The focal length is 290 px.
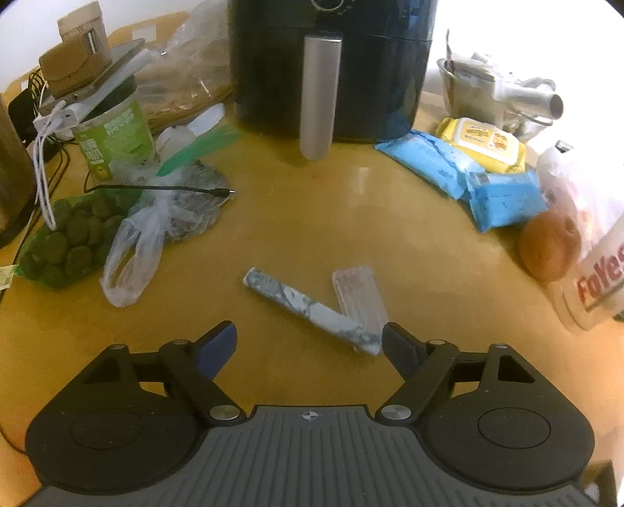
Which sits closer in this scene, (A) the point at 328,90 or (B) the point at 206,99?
(A) the point at 328,90

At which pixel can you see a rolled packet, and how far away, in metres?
(312, 310), 0.210 metres

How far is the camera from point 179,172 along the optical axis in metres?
0.260

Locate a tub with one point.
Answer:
(113, 144)

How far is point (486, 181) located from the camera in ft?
0.918

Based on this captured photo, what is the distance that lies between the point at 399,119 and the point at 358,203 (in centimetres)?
14.2

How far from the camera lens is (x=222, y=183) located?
0.291 meters

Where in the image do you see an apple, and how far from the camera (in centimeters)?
[550,246], 21.7 centimeters

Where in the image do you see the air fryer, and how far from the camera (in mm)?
[332, 66], 216 mm

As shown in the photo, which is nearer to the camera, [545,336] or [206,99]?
[545,336]

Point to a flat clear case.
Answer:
[359,298]

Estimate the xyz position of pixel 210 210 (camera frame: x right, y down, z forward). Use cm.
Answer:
(-9.6, -4.9, 26.9)

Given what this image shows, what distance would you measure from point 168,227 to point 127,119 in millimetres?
151

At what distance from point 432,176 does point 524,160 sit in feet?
0.527

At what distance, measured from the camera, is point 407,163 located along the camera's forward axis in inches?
12.84

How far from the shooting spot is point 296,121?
0.317m

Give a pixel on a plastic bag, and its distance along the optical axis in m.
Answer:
(133, 254), 0.233 m

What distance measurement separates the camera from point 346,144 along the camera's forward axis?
0.351 m

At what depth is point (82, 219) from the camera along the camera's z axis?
8.49 inches

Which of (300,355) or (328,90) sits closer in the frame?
(300,355)

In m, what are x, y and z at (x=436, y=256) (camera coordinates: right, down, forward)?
(0.122, -0.004, 0.261)

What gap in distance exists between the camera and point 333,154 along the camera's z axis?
338mm

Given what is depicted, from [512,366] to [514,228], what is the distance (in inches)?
11.60
